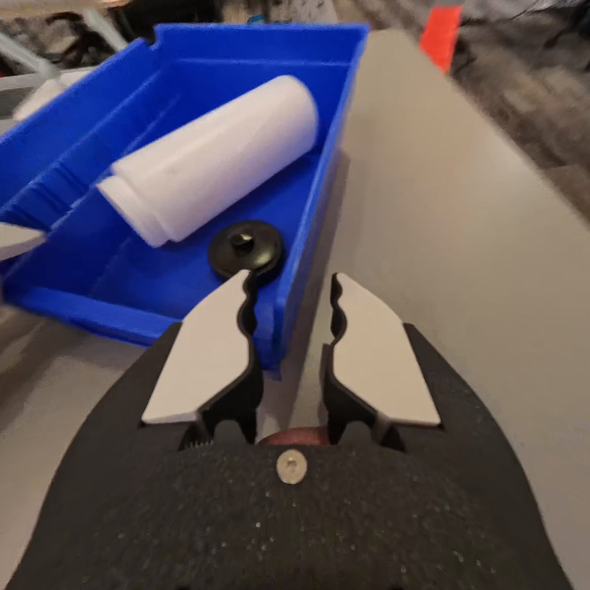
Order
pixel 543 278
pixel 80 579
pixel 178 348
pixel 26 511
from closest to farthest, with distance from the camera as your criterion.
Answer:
pixel 80 579 < pixel 178 348 < pixel 26 511 < pixel 543 278

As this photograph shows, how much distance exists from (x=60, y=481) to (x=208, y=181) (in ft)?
0.657

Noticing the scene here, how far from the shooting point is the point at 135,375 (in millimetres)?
71

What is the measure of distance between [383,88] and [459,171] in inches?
8.08

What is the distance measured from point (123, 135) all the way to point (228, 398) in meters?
0.276

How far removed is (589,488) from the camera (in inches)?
5.25

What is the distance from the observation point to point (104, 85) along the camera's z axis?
0.211 metres

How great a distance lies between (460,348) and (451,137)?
26.6 cm

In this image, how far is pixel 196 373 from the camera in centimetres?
7.2

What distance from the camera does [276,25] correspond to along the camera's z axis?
0.223m

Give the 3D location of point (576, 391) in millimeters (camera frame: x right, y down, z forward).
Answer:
(178, 61, 156)

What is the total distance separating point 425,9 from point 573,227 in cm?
361.4

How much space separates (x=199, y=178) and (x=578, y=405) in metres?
0.301

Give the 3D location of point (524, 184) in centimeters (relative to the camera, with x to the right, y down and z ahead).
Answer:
(23.0, -11.1, 24.9)

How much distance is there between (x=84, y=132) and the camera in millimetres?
203

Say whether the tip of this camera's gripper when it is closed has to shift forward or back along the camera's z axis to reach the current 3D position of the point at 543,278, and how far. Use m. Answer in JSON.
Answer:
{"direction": "forward", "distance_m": 0.054}

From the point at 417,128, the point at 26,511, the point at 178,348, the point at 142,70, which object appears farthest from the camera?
the point at 417,128

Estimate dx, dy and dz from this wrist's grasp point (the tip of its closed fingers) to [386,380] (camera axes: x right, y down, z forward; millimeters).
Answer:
(27, 35, -72)

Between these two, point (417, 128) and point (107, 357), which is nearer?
point (107, 357)

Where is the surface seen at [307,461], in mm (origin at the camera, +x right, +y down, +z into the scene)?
(3, 34, 50)

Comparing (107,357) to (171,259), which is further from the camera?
(171,259)

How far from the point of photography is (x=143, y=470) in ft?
0.168

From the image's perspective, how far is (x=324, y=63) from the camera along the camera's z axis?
0.757 feet

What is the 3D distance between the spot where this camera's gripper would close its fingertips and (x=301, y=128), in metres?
0.168

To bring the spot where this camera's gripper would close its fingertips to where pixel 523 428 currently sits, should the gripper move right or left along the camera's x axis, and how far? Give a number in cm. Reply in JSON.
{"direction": "right", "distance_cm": 13.8}

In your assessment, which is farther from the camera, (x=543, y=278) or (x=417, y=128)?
(x=417, y=128)

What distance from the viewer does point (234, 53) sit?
0.802 feet
